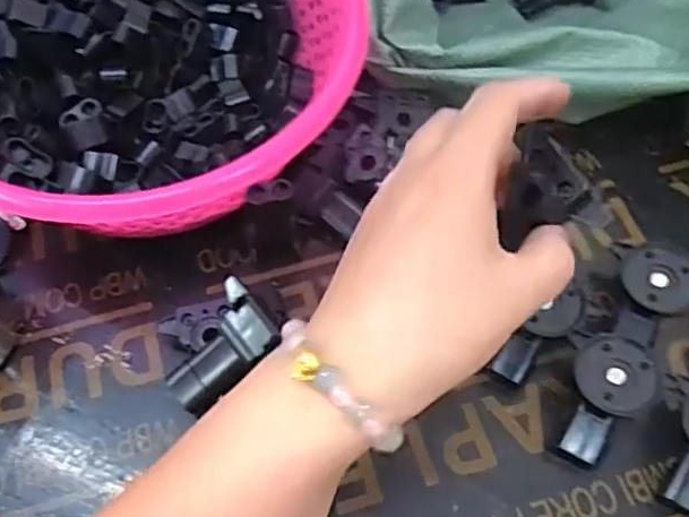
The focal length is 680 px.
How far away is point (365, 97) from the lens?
1.480 ft

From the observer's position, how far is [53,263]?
41.2cm

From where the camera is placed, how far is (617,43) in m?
0.438

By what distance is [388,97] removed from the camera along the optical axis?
43.1 centimetres

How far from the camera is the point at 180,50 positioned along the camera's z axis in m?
0.440

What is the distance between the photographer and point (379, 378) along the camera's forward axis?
0.235 m

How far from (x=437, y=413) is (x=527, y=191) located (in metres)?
0.135

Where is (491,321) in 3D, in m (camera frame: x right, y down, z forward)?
(0.053, 0.024, 0.251)

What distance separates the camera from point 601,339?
14.32 inches

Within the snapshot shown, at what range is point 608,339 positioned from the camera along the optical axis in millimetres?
363

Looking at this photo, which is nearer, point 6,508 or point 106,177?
point 6,508

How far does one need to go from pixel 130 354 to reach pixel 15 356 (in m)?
0.066

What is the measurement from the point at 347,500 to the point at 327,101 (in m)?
0.205

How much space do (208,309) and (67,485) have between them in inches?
4.66

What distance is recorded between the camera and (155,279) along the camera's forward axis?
409 millimetres

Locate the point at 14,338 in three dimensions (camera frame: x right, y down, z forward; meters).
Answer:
(-0.190, 0.047, 0.377)

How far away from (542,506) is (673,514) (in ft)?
0.211

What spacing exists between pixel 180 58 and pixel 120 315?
0.555 feet

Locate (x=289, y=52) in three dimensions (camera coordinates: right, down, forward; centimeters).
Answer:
(-3.8, -13.3, 45.5)
